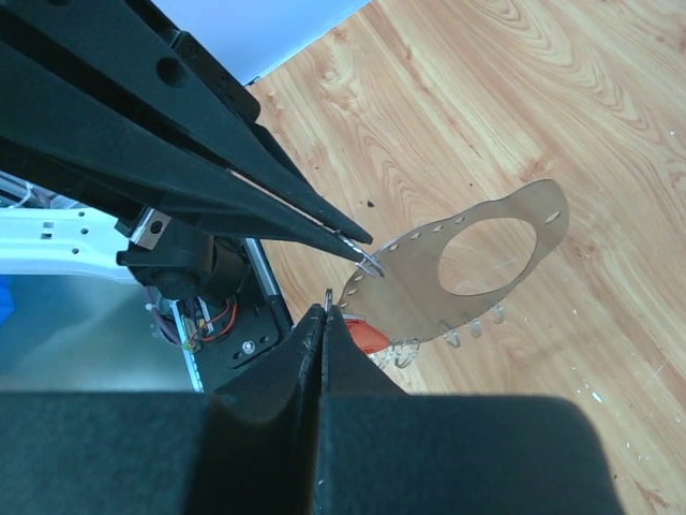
point column 552, row 344 depth beyond point column 403, row 418	14.0 inches
point column 121, row 83 z-depth	5.0 inches
point column 535, row 280 to point column 121, row 83 dist	14.7 inches
nearest pick (point column 134, row 79, point column 405, row 193)	Point column 134, row 79
straight-line distance point column 552, row 344 to point column 405, row 193	8.0 inches
